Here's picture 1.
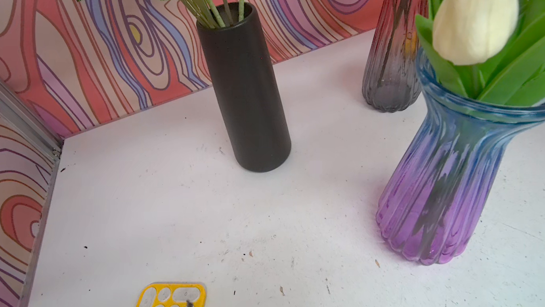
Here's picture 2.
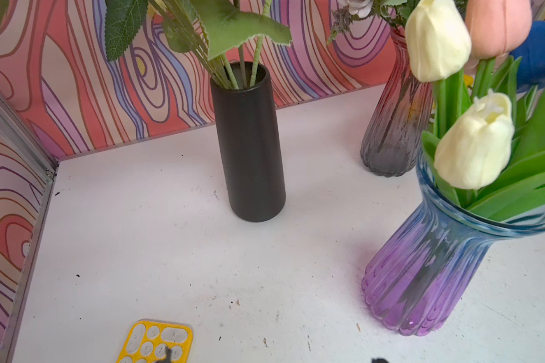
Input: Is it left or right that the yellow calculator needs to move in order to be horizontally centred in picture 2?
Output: right
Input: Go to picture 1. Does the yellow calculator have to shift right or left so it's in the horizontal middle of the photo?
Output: right
